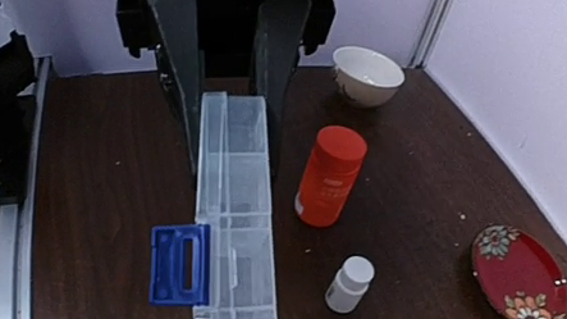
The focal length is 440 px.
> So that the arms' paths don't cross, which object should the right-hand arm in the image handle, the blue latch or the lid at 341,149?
the lid
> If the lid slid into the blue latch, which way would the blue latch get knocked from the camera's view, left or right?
left
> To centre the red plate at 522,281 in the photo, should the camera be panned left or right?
right
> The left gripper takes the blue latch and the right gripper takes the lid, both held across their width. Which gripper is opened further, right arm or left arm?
right arm
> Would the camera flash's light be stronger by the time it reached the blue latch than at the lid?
yes
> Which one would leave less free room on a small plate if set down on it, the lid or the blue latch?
the lid
